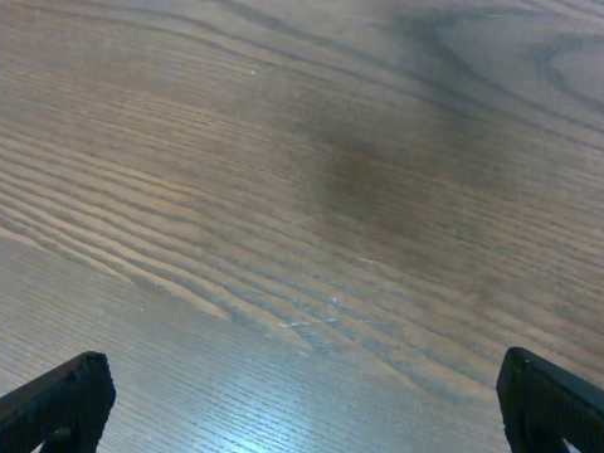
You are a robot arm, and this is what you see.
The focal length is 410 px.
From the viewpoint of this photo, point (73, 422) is 81 mm away.
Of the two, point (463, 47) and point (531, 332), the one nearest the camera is point (531, 332).
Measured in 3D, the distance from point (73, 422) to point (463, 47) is 331 mm.
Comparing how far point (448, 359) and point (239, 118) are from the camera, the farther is point (239, 118).
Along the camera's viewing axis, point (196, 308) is 286 mm out.
